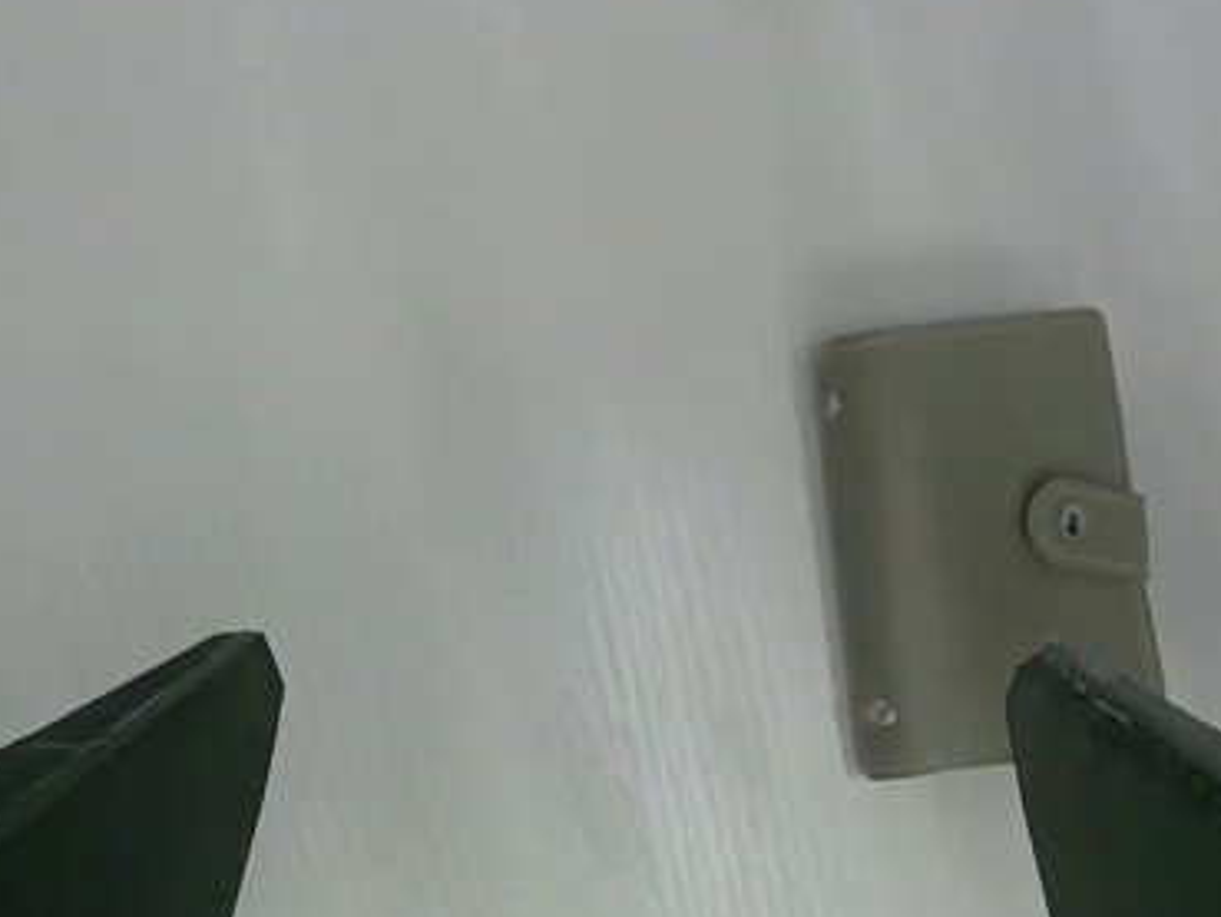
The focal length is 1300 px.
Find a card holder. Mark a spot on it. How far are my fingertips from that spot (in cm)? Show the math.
Where the fingertips would meet: at (634, 679), depth ≈ 14.9 cm
Card holder: at (987, 518), depth ≈ 30.2 cm
Ahead = object depth − fingertip depth = 30.2 − 14.9 = 15.3 cm
Right of the fingertips ≈ 8.4 cm
Down from the fingertips ≈ -1.8 cm
Distance = √(ahead² + right² + down²) = √(15.3² + 8.4² + (-1.8)²) = 17.5 cm
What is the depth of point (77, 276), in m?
0.261
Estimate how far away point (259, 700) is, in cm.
14.6
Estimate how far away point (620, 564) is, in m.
0.293
